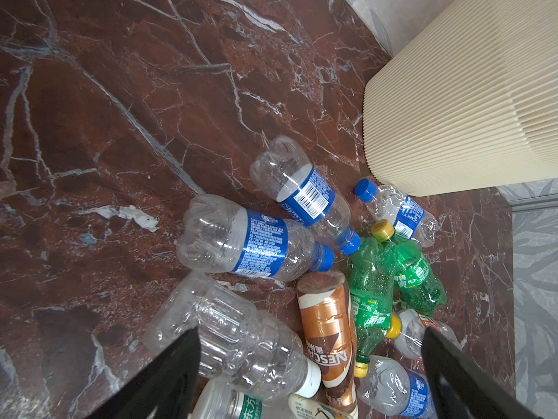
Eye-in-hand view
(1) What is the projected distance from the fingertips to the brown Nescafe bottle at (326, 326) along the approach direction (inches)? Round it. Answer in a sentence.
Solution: The brown Nescafe bottle at (326, 326) is 4 in ahead.
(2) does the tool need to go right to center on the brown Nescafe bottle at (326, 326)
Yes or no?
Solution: Yes
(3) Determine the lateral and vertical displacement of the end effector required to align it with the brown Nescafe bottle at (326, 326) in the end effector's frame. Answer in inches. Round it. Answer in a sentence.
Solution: The sideways and vertical offset from the gripper's axis to the brown Nescafe bottle at (326, 326) is 1 in right and 5 in down.
